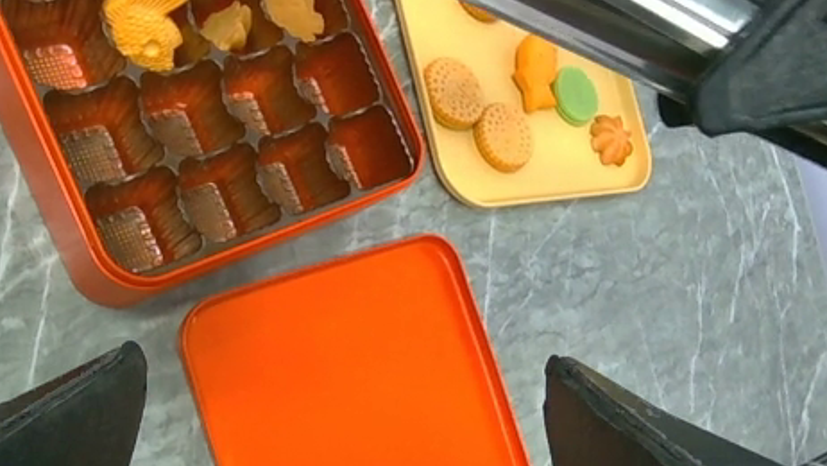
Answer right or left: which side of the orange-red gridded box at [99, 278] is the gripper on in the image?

right

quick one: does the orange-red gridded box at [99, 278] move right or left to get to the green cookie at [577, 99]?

right

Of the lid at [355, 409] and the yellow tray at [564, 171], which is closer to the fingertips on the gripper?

the lid

